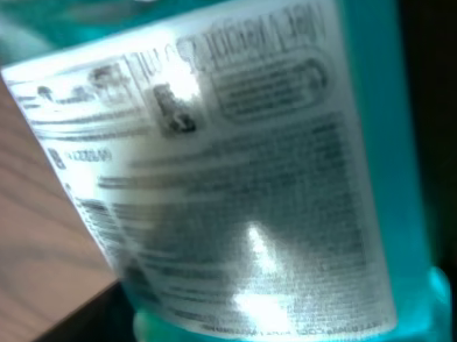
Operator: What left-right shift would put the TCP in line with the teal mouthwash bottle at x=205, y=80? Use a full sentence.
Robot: Measured left/right from the fingertips, the teal mouthwash bottle at x=205, y=80 sits 1.1 centimetres left.
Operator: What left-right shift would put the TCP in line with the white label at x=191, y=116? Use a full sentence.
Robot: Measured left/right from the fingertips, the white label at x=191, y=116 sits 1.4 centimetres left.
